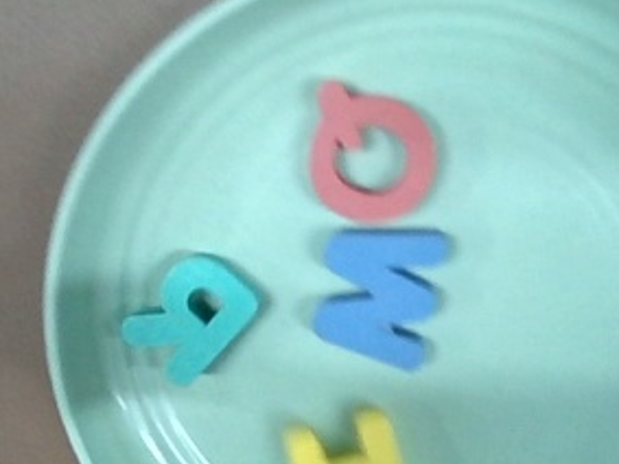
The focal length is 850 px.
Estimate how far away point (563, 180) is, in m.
0.22
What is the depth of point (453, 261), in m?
0.23
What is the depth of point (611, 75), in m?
0.20
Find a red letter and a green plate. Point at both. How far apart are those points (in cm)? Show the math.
Red letter: at (351, 110), depth ~ 21.7 cm
Green plate: at (617, 412), depth ~ 23.2 cm
Difference in the image plane ~ 10.9 cm
Depth difference = 23.2 - 21.7 = 1.5 cm
Distance = sqrt(difference in the image plane**2 + depth difference**2) = sqrt(10.9**2 + 1.5**2) = 11.0 cm
